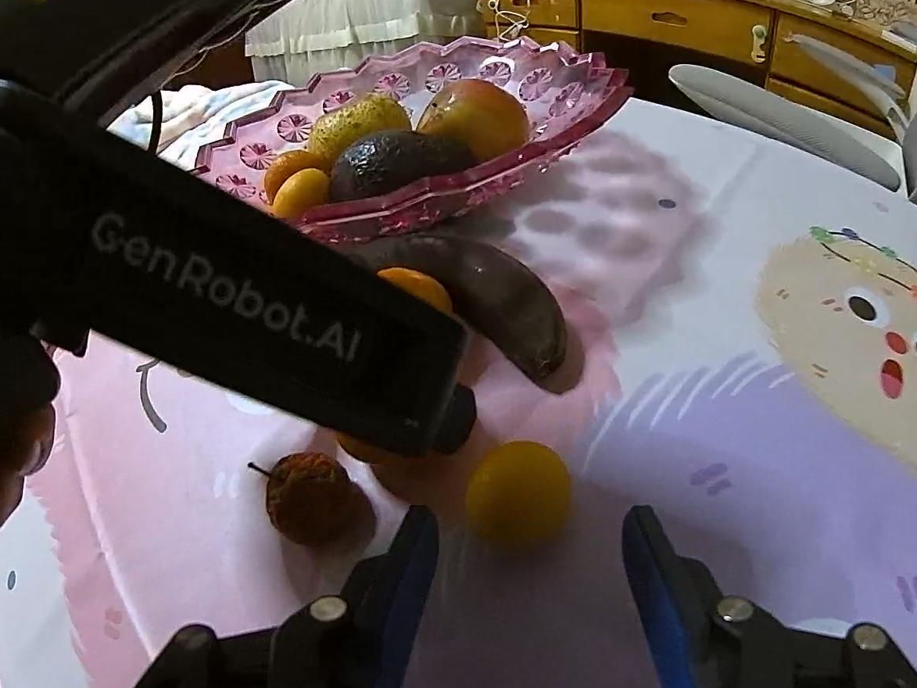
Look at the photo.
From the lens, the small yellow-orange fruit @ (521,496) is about 13.4cm away.
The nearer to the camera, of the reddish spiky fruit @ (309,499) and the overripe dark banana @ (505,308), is the reddish spiky fruit.
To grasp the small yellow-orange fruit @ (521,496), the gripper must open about 3.1cm.
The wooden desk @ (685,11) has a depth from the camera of 77.9cm.
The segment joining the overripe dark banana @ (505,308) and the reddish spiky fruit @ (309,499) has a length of 10.2cm.
